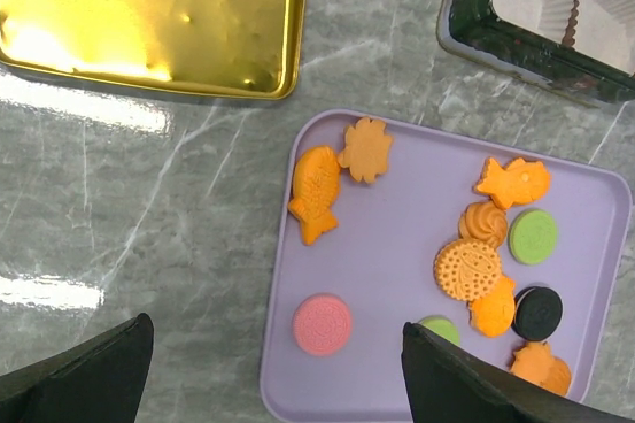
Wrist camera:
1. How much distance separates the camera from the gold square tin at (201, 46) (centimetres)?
27.0 centimetres
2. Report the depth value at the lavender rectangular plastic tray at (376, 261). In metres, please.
0.330 metres
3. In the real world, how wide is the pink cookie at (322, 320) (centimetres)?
4.3 centimetres
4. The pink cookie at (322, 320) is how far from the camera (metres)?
0.320 metres
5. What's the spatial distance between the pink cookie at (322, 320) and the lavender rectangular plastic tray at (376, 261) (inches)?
2.3 inches
